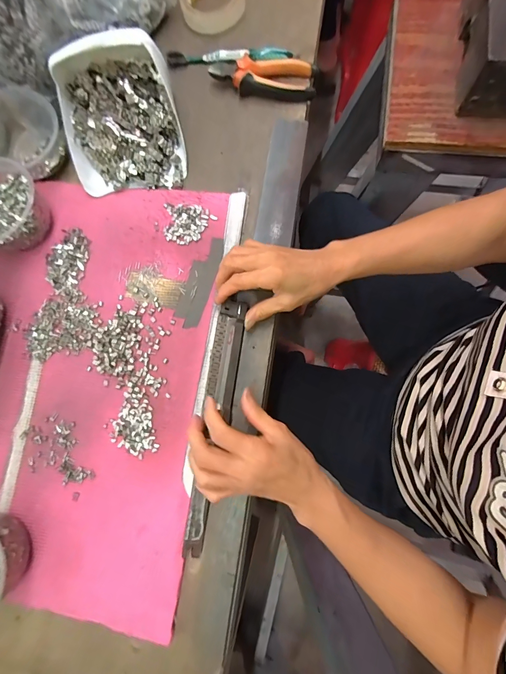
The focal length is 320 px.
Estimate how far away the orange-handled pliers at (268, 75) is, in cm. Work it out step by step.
Edges: (208, 71), (313, 77)
Real size parallel to the image plane ≈ 15.2 cm
Apparent size = sqrt((313 - 208)^2 + (77 - 71)^2) = 105 px
Distance = focal length * real size / apparent size = 320 * 15.2 / 105 = 46.3 cm
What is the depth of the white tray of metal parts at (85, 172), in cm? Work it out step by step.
Edges: (72, 41), (110, 193)
Real size parallel to the image plane ≈ 20.8 cm
Apparent size = sqrt((110 - 72)^2 + (193 - 41)^2) = 157 px
Distance = focal length * real size / apparent size = 320 * 20.8 / 157 = 42.4 cm
